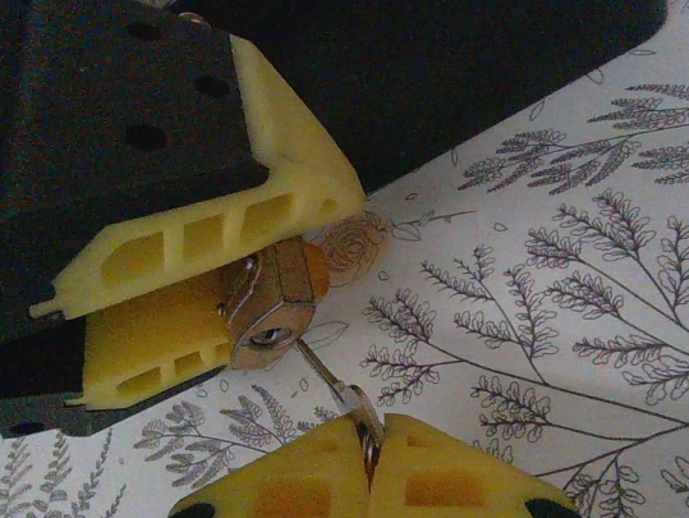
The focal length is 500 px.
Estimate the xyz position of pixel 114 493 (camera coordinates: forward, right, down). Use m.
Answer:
(0.172, -0.079, 0.080)

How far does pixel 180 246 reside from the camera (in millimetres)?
81

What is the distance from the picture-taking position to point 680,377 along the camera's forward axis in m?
0.095

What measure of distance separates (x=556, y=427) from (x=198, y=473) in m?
0.107

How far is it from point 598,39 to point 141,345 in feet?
0.476

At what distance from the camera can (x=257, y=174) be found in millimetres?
78

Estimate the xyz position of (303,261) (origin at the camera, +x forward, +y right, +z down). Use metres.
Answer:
(0.101, -0.008, 0.001)

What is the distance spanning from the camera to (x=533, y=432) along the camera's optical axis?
0.106 m

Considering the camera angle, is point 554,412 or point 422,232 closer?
point 554,412

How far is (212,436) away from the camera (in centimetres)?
15.9

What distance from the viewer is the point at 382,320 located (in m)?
0.145

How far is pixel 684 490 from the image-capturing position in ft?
0.283

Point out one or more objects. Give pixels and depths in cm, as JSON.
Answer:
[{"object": "silver key", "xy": [356, 402], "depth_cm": 9.0}, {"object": "small brass padlock", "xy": [271, 303], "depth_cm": 9.6}]

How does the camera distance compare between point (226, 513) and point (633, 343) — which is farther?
point (633, 343)

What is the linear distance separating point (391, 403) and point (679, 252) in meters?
0.076

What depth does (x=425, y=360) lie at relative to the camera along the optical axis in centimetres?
13.0

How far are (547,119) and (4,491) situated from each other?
0.834 feet

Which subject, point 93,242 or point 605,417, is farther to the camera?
point 605,417
